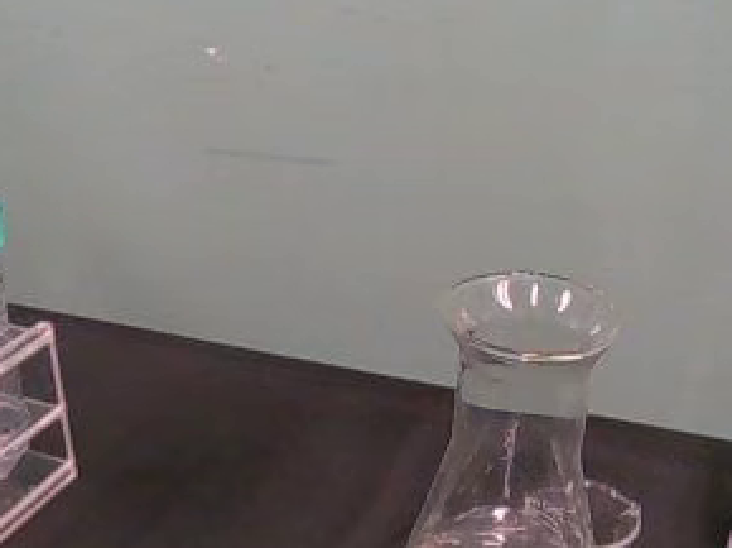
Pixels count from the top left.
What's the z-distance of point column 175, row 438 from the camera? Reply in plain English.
Its depth is about 0.459 metres.
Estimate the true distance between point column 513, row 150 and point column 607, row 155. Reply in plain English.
Best guess: 0.074 metres.
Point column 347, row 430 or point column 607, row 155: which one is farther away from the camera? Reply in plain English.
Looks like point column 607, row 155.
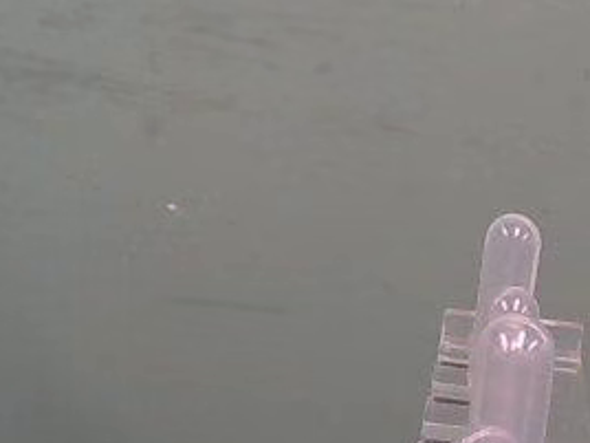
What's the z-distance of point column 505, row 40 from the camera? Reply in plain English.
Its depth is about 0.659 metres.
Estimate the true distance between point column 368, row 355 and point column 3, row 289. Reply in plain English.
Best guess: 0.344 metres.
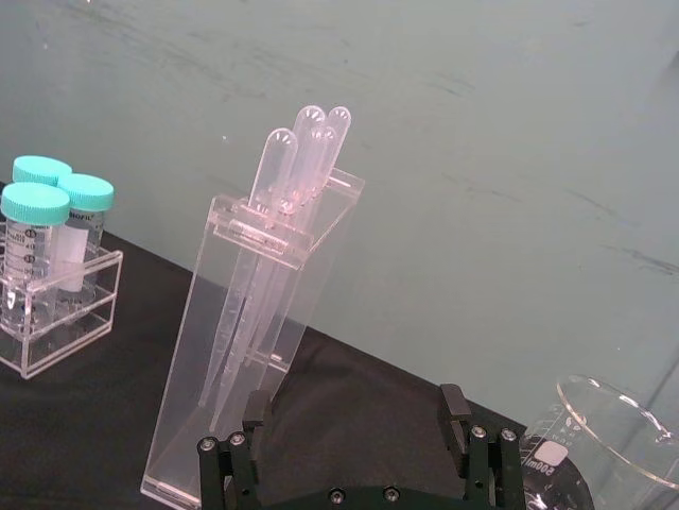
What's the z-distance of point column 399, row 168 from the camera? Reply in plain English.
Its depth is about 0.726 metres.
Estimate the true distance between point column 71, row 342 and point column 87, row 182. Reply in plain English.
Best guess: 0.125 metres.
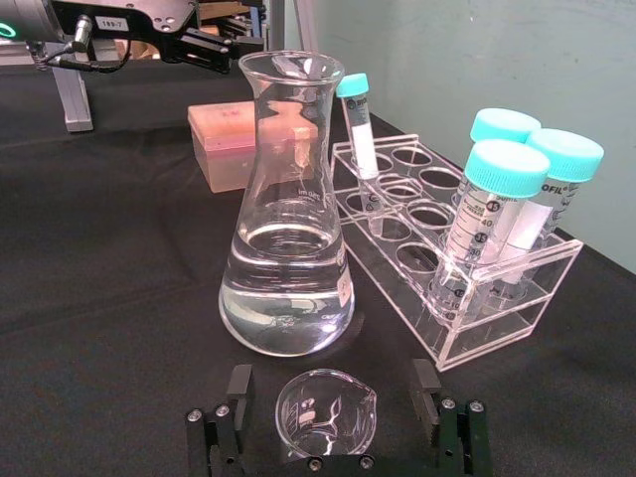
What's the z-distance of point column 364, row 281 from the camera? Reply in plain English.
Its depth is about 0.284 metres.
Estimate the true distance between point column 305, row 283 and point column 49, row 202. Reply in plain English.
Best guess: 0.262 metres.
